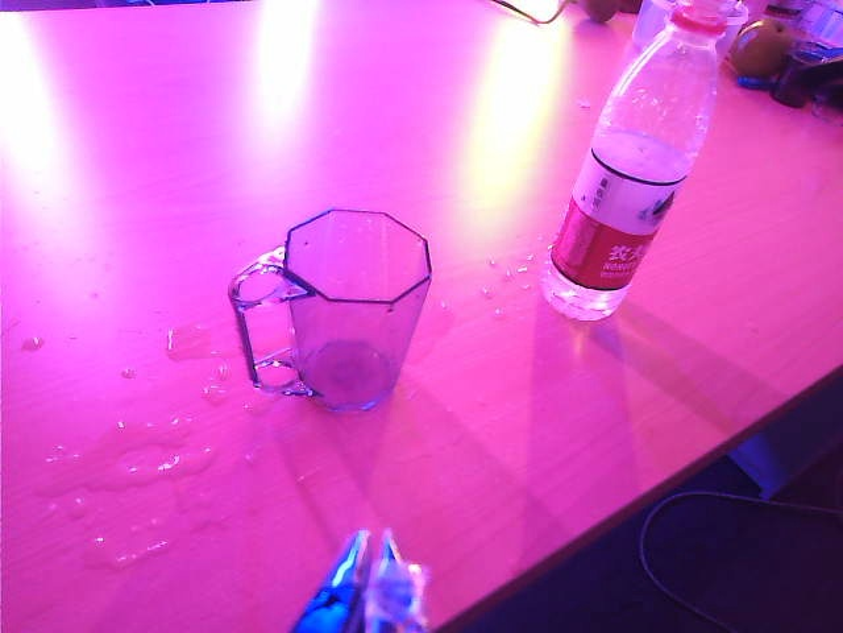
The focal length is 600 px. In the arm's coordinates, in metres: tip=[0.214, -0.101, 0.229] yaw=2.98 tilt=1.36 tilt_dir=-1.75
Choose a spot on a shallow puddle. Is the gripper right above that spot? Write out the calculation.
Shallow puddle: at (125, 467)
Spot straight below the gripper: below the image
Gap right in the image ≈ -0.138 m
Gap up in the image ≈ 0.143 m
Image right, in the arm's axes = (cos(yaw), sin(yaw)) = (cos(2.98), sin(2.98)) = (-0.987, 0.161)
Image up, in the arm's axes = (-sin(yaw), cos(yaw)) = (-0.161, -0.987)
Move = gap right * image right + gap up * image up = -0.138 * (-0.987, 0.161) + 0.143 * (-0.161, -0.987) = (0.113, -0.163) m
Goal = tip + move = (0.214, -0.101) + (0.113, -0.163) = (0.327, -0.264) m
Distance to move = sqrt(0.113^2 + (-0.163)^2) = 0.198 m
Lined up (within 0.02 m)? 0.198 >= 0.02, so no
